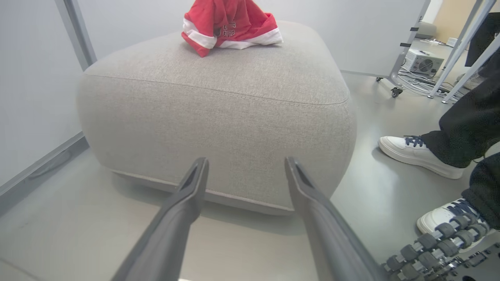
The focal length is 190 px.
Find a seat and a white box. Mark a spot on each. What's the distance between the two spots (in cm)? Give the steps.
Seat: pixel (219, 116), depth ≈ 28.8 cm
White box: pixel (424, 60), depth ≈ 144.7 cm
Offset in the image plane ≈ 153.0 cm
Depth offset = 144.7 − 28.8 = 115.9 cm
Straight-line distance = √(offset in the image plane² + depth offset²) = √(153.0² + 115.9²) = 191.9 cm
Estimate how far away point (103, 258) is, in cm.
36.5
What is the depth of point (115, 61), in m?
0.342
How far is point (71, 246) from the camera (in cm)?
37.5
